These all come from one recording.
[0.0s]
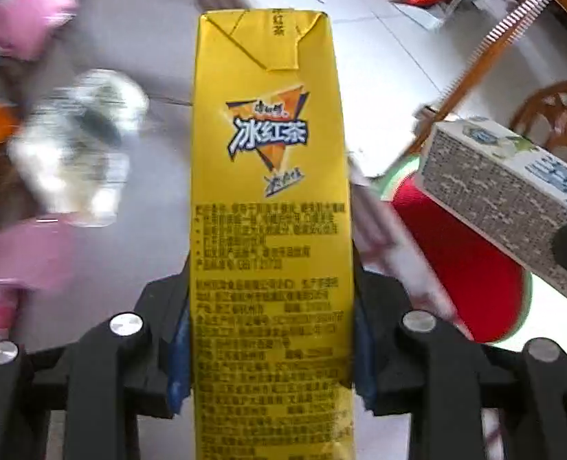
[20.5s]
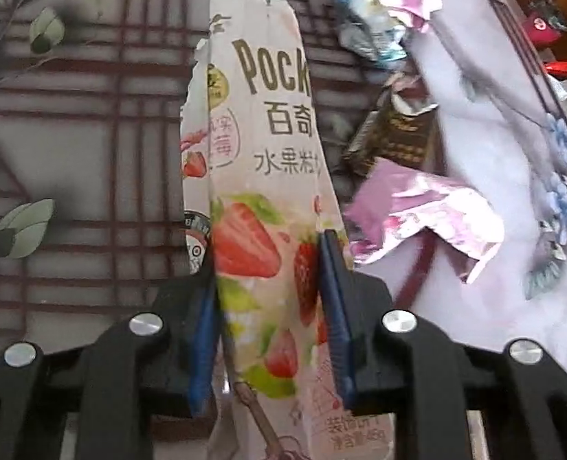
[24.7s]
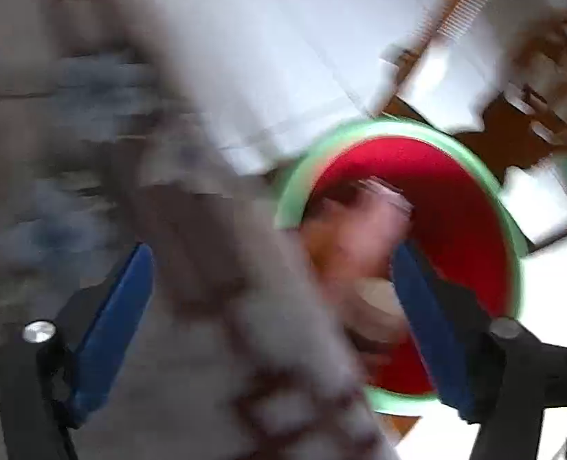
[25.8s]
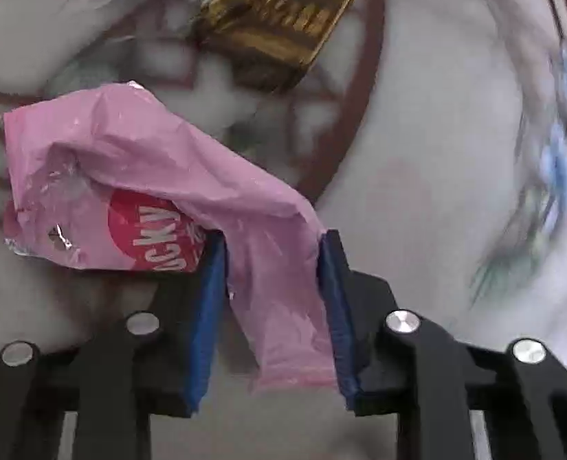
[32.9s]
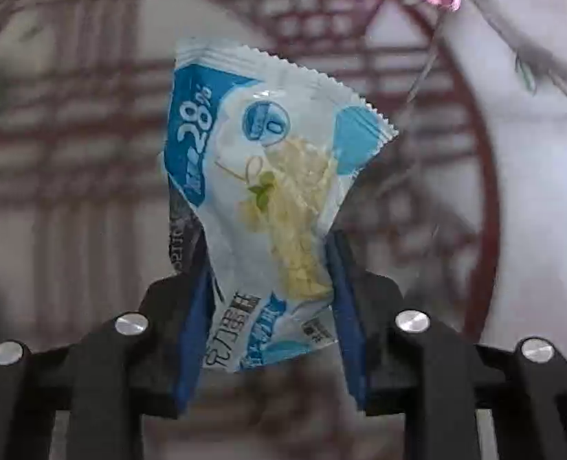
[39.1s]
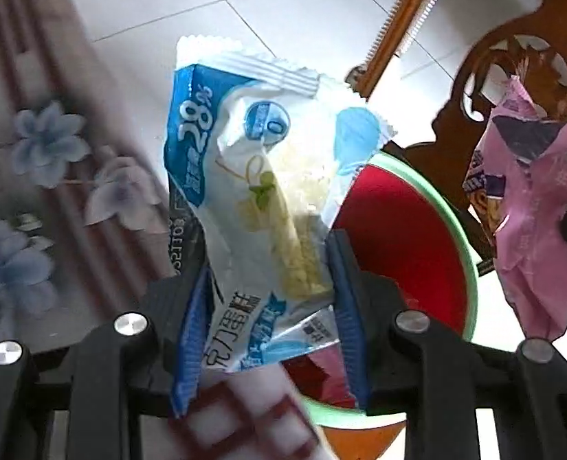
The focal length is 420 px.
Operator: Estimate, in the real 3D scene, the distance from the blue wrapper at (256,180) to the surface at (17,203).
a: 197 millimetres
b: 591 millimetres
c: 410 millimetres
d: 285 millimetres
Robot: a
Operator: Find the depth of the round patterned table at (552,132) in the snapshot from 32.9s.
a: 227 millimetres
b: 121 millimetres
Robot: a
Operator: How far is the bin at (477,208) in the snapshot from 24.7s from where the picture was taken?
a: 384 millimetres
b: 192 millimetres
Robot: a
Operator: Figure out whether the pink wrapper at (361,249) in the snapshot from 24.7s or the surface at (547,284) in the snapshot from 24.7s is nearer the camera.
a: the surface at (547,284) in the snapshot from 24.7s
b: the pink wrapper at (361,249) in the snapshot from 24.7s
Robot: b
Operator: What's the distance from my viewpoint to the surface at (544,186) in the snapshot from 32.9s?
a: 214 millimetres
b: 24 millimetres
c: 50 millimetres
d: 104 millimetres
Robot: a
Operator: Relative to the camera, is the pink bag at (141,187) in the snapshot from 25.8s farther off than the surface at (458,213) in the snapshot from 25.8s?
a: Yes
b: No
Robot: b
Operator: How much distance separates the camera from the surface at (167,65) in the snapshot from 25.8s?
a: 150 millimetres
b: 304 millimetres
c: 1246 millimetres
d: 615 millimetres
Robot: a
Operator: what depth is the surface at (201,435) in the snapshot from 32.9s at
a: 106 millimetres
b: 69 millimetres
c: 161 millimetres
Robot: c
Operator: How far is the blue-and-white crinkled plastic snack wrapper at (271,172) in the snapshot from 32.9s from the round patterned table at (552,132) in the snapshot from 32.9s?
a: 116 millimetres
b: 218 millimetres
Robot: b
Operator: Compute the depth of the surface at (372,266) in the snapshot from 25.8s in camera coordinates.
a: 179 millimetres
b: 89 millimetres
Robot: a
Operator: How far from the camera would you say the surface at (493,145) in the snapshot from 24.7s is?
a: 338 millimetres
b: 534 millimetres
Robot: b
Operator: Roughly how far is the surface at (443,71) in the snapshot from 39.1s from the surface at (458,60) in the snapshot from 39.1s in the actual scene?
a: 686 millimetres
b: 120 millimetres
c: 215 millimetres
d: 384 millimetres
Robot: b
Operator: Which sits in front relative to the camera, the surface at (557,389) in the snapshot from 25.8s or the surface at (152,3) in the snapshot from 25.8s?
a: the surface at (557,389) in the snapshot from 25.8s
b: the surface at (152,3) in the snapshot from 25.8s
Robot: a
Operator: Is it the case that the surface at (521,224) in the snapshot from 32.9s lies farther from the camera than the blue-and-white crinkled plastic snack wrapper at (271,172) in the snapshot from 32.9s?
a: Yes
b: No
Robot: a
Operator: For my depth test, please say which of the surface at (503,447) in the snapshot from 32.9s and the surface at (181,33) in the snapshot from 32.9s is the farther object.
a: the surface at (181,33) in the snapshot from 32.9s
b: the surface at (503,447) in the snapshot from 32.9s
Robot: a
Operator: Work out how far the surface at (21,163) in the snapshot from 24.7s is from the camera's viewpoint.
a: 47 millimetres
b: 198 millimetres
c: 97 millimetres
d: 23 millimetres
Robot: b
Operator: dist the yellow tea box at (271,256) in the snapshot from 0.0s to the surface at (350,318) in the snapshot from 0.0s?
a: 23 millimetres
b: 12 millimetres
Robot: a
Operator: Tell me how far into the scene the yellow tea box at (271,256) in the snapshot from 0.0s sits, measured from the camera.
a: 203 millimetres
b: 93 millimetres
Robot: b
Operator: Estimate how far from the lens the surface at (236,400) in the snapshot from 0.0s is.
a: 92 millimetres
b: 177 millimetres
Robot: a
